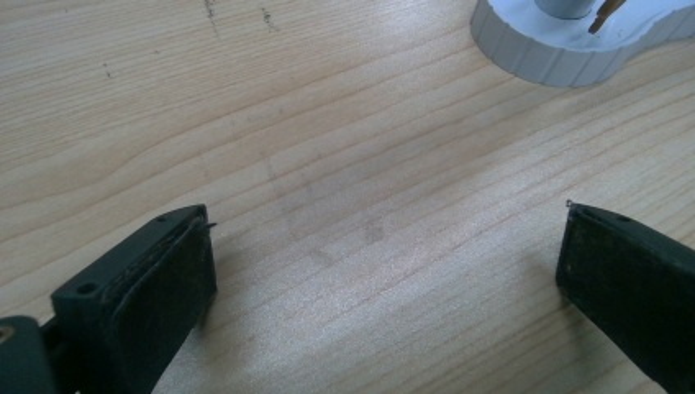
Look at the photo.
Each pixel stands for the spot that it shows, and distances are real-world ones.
- measured distance the spot at pixel (608, 163) to the spot at pixel (422, 105): 63 mm.
- measured distance the spot at pixel (136, 145) to the spot at pixel (76, 64): 49 mm.
- measured distance the spot at pixel (68, 261) to the spot at pixel (53, 238): 10 mm.
